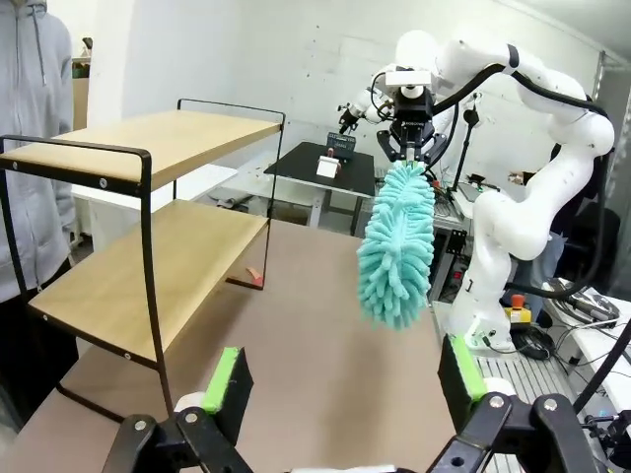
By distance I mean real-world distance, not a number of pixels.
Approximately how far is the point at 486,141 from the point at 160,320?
356.9cm

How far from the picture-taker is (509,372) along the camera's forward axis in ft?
2.624

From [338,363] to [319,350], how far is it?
1.61 inches

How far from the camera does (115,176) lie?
235 millimetres

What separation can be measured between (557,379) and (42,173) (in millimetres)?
1142

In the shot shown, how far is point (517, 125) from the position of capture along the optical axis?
308.0cm

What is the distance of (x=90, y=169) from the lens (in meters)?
0.237

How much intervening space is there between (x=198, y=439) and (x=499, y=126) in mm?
3755

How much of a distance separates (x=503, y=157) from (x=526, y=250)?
3.027 metres

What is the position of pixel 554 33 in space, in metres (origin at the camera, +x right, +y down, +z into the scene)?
(2.395, -2.085, 2.567)

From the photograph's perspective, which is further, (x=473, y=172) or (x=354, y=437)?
(x=473, y=172)

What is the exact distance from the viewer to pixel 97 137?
343mm

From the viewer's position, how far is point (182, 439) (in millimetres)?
85

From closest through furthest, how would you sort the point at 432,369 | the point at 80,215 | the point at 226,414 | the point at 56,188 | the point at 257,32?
the point at 226,414 < the point at 432,369 < the point at 56,188 < the point at 80,215 < the point at 257,32

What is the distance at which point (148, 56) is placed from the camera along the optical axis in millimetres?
1748

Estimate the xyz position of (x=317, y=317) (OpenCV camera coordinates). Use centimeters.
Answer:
(0.5, 14.7, 68.3)

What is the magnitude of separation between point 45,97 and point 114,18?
1.431 meters

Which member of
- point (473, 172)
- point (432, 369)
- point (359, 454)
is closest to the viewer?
point (359, 454)

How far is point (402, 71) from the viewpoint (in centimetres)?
54.4

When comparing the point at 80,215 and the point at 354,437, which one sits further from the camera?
the point at 80,215

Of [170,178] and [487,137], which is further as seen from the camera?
[487,137]

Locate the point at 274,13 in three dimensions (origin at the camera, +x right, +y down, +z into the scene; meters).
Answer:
(-0.388, -2.171, 2.906)

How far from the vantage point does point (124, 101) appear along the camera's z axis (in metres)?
1.673
